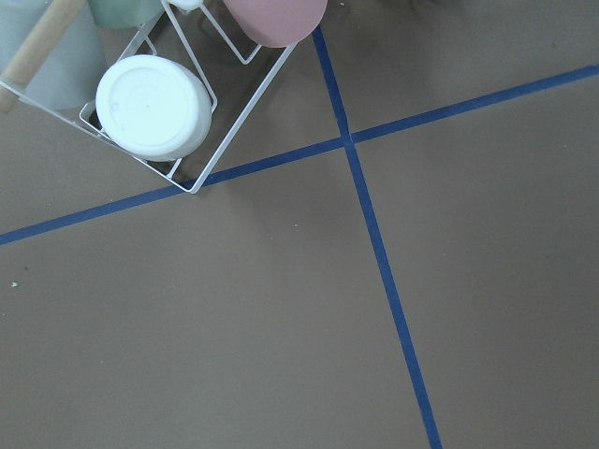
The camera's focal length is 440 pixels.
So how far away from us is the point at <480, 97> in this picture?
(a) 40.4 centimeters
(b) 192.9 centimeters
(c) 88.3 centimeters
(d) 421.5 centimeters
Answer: (a)
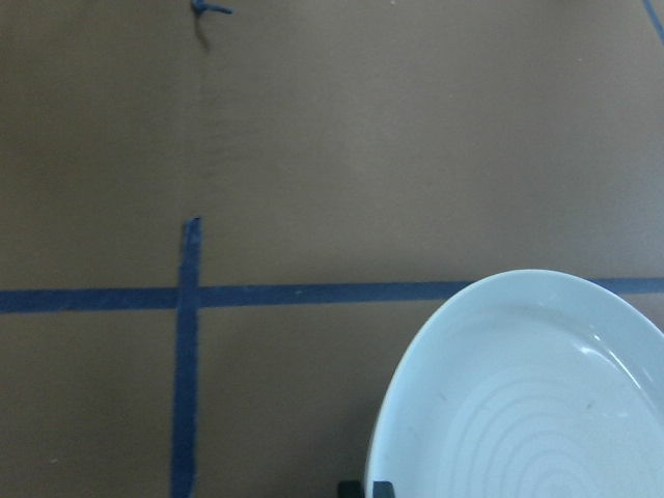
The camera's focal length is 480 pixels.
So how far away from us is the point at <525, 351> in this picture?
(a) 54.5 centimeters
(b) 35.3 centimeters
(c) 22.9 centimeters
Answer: (c)
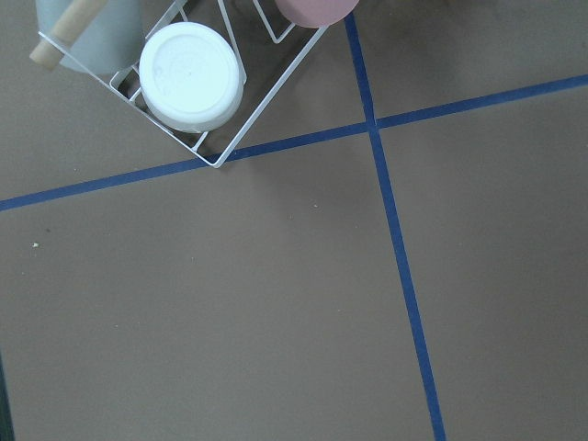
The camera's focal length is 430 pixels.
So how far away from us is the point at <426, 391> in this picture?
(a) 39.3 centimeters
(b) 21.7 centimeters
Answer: (a)
